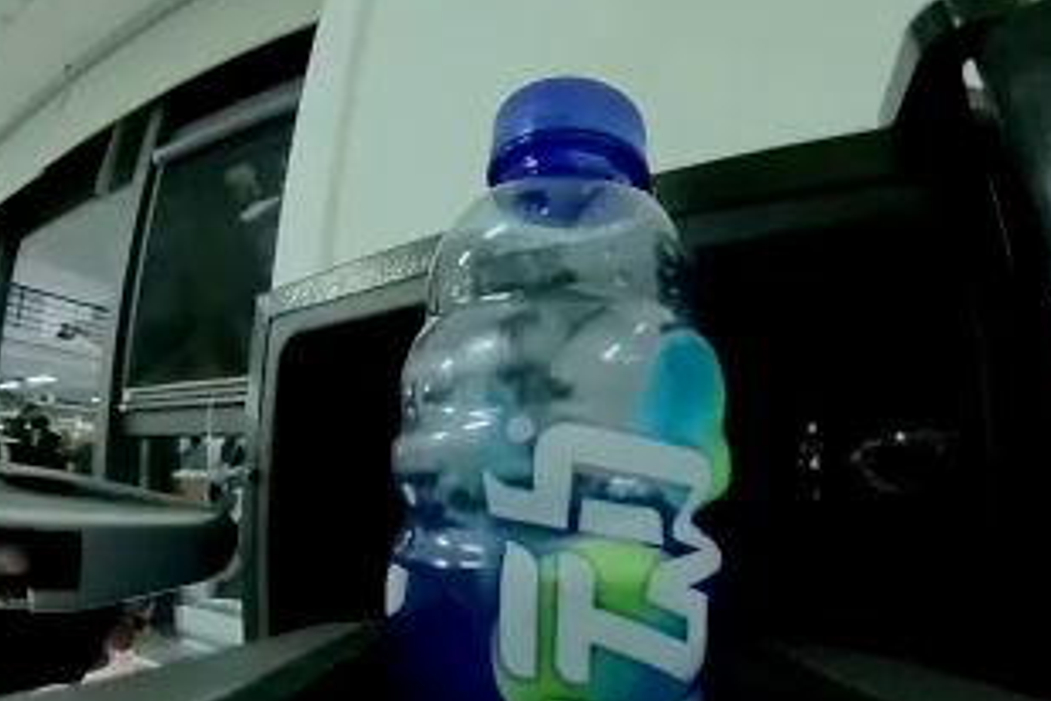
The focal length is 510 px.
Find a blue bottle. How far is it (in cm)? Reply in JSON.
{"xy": [562, 454], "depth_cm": 7.6}
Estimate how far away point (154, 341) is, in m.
1.232
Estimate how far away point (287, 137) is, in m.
1.197
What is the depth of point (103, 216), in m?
1.752
